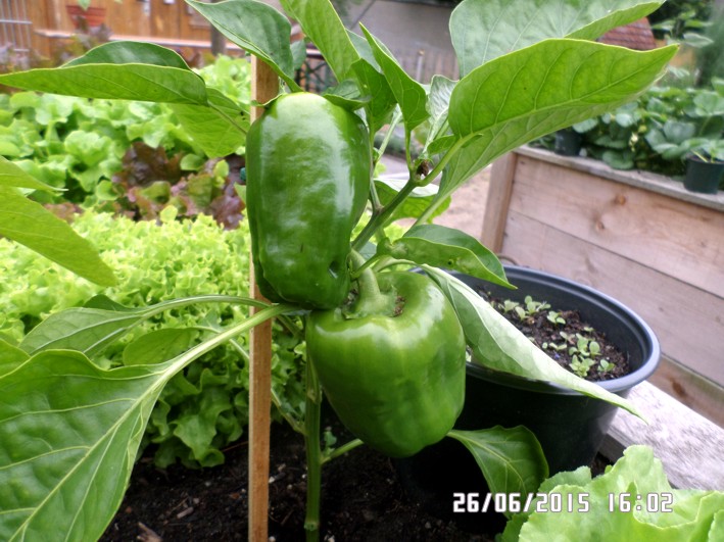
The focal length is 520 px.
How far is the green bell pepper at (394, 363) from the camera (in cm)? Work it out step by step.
Endpoints: (393, 271), (393, 457)
Actual size ~ 10.2 cm
Size in the image = 457 - 271 = 186 px
Distance = focal length * actual size / size in the image = 520 * 10.2 / 186 = 28.5 cm
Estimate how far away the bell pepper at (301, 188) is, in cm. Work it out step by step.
Endpoints: (307, 92), (307, 308)
Actual size ~ 11.3 cm
Size in the image = 308 - 92 = 216 px
Distance = focal length * actual size / size in the image = 520 * 11.3 / 216 = 27.2 cm
